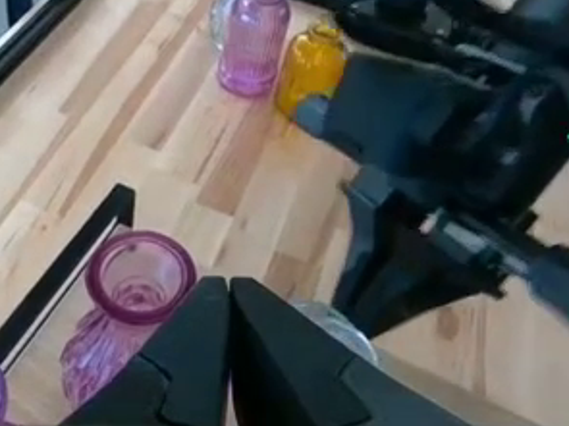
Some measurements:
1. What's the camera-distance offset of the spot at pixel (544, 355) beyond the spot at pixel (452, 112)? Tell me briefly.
Something like 33.0 cm.
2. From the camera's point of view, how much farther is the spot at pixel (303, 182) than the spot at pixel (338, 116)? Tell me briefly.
The gap is 36.1 cm.
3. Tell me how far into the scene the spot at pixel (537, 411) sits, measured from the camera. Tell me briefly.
51.2 cm from the camera.
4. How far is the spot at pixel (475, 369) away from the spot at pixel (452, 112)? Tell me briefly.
approx 35.5 cm
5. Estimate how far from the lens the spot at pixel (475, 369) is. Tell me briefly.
About 52.4 cm from the camera.
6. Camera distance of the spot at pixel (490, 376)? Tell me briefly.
Around 52.3 cm.
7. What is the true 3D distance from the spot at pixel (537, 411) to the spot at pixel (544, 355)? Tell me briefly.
About 5.4 cm, straight-line.
